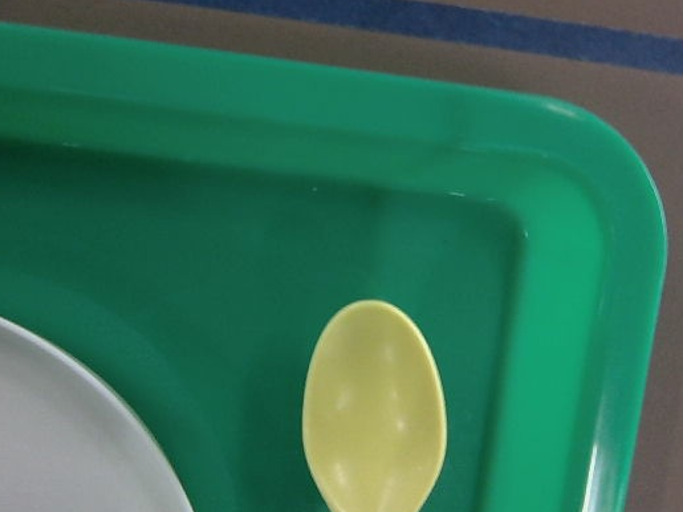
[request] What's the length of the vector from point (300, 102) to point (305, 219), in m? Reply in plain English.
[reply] roughly 0.038 metres
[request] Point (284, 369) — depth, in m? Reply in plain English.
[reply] Point (284, 369) sits about 0.185 metres away.
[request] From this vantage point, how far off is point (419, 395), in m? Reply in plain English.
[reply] I'd say 0.158 metres.
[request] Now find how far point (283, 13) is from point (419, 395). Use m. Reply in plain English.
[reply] Roughly 0.116 metres.
